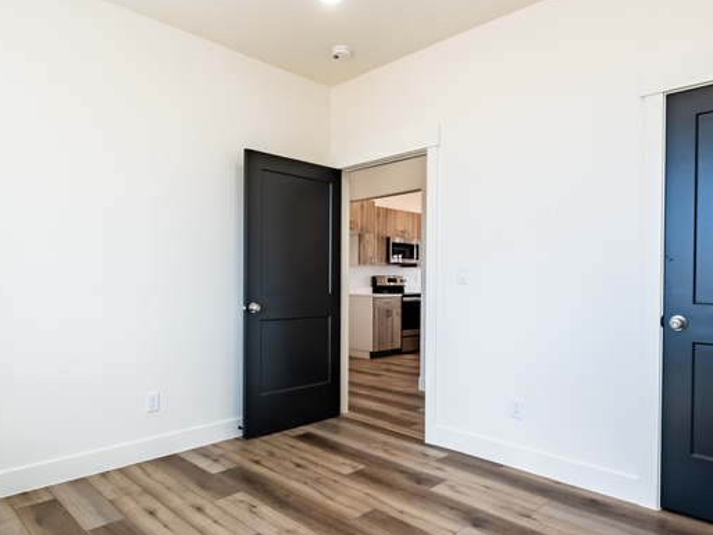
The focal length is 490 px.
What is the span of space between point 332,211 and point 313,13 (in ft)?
4.89

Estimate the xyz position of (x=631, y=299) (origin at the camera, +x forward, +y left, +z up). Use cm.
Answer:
(253, -142, -17)

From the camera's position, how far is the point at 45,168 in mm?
2762

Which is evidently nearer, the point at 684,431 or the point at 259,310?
the point at 684,431

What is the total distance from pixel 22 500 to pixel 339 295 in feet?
8.06

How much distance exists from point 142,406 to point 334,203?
6.84 feet

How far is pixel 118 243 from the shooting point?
3040 mm

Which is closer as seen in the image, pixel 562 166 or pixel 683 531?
pixel 683 531

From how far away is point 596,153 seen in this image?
2675mm

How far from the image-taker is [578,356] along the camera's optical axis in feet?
8.92

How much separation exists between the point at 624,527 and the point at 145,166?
10.9ft

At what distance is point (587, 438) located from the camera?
2.67m

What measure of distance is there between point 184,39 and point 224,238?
1.35m

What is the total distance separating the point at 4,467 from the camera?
2582mm

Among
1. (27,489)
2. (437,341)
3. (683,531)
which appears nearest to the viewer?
(683,531)

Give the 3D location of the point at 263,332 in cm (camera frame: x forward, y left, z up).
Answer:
(363, 68, -49)

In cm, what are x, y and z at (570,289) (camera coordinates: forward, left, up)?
(276, -120, -13)

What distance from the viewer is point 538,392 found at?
114 inches

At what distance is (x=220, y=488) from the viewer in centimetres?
268

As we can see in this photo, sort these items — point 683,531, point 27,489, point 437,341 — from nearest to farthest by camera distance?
point 683,531 → point 27,489 → point 437,341

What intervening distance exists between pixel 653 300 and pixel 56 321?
3205mm

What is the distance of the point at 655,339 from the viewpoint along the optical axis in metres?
2.45

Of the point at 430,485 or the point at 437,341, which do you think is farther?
the point at 437,341
